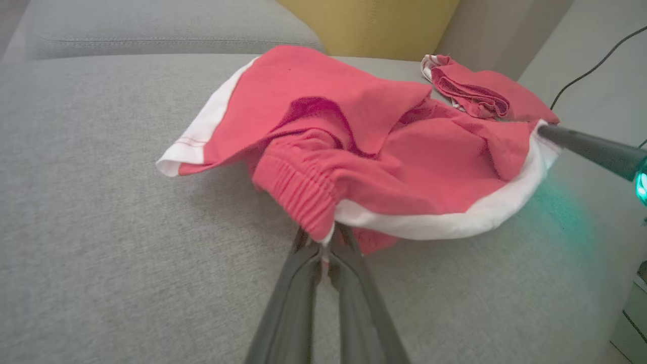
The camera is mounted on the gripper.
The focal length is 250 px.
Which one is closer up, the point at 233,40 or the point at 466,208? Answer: the point at 466,208
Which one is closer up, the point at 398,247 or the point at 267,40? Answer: the point at 398,247
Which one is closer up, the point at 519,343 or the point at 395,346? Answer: the point at 395,346
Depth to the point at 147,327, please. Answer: Close to 10 cm.
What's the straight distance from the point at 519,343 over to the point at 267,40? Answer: Looks like 59 cm.
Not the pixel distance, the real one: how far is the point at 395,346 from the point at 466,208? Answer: The distance is about 13 cm.
